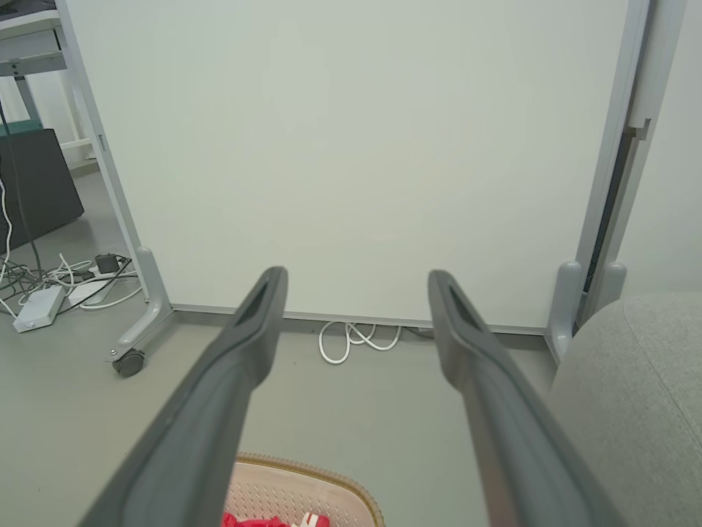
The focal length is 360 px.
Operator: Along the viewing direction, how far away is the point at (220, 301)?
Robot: It's 91.3 centimeters away.
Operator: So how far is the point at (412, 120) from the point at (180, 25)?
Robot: Around 44.5 centimeters, point to point.
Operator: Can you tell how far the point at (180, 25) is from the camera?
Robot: The point at (180, 25) sits about 62.4 centimeters away.
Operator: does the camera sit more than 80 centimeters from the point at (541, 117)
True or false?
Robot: False
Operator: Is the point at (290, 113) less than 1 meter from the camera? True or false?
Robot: True
